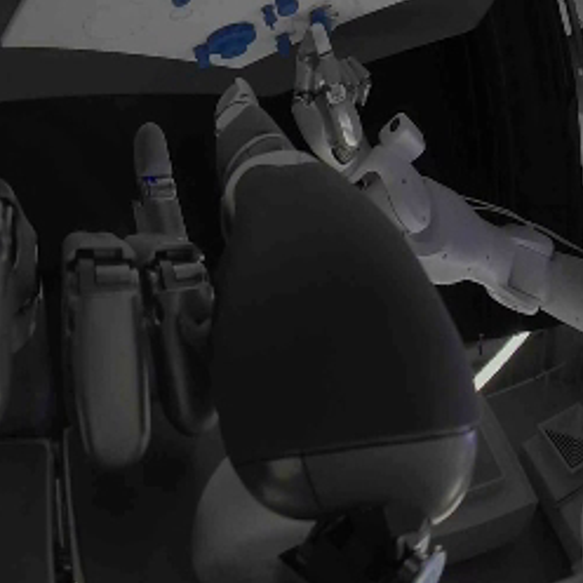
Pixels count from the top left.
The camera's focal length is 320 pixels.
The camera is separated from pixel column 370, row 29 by 0.46 meters.
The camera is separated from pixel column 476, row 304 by 1.40 meters.
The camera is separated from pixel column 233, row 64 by 0.44 meters.
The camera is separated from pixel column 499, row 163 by 1.22 meters.
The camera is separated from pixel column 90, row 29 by 0.19 meters.
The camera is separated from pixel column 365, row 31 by 0.47 meters.
